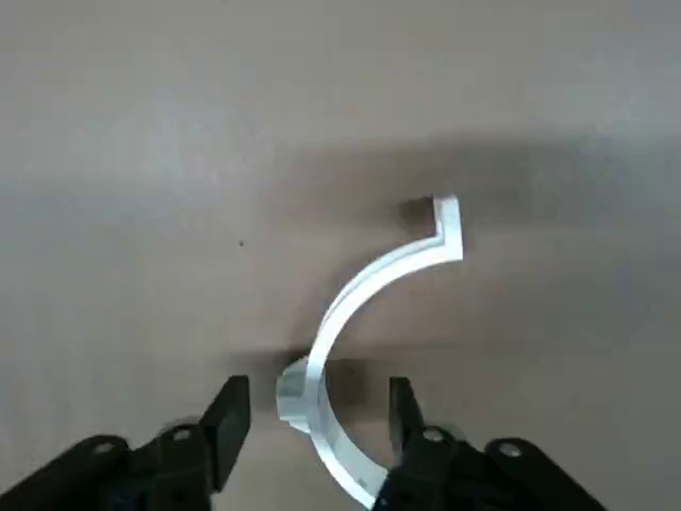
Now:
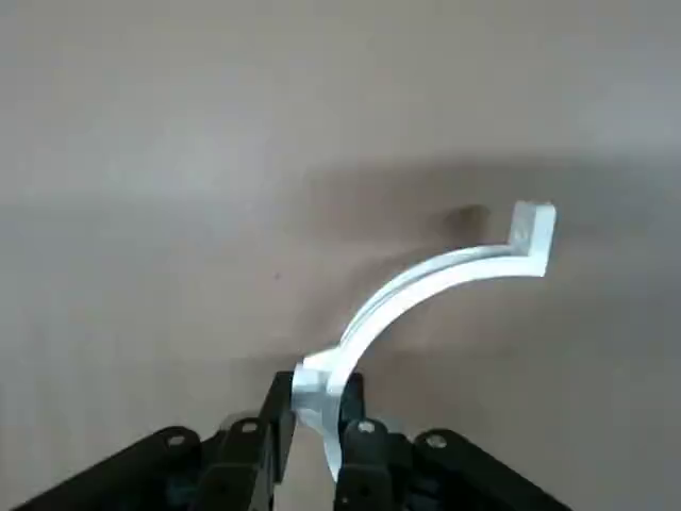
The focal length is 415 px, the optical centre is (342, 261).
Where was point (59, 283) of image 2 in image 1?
[19, 243]
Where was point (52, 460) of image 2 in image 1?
[25, 430]
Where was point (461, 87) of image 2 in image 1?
[450, 15]
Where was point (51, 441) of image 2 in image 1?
[23, 411]
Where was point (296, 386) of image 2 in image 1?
moved
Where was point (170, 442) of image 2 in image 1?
on the gripper
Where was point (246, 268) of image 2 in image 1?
[222, 221]
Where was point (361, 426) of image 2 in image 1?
on the gripper
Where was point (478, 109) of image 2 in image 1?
[468, 39]
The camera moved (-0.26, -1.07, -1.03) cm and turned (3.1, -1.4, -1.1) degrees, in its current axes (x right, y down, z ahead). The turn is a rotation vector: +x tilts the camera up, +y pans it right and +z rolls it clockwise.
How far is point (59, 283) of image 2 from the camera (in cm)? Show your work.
In image 1: (19, 243)
Lens distortion: small
Without the rotation = (19, 243) rotated by (-3.1, 1.4, 1.1) degrees = (36, 260)
Parallax in x = 36 − 59 = -23 px
Pixels from centre = 36 − 342 = -306 px
Depth = (focal length × move right − pixels from centre × move ahead) / parallax = (415 × (-0.26) − (-306) × (-1.03)) / (-23) = (-107.9 − 315.18) / (-23) = -423.08 / (-23) = 18.4 cm
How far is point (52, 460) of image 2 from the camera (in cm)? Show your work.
In image 1: (25, 430)
Lens distortion: small
Without the rotation = (25, 430) rotated by (-3.1, 1.4, 1.1) degrees = (30, 447)
Parallax in x = 30 − 52 = -22 px
Pixels from centre = 30 − 342 = -312 px
Depth = (focal length × move right − pixels from centre × move ahead) / parallax = (415 × (-0.26) − (-312) × (-1.03)) / (-22) = (-107.9 − 321.36) / (-22) = -429.26 / (-22) = 19.5 cm
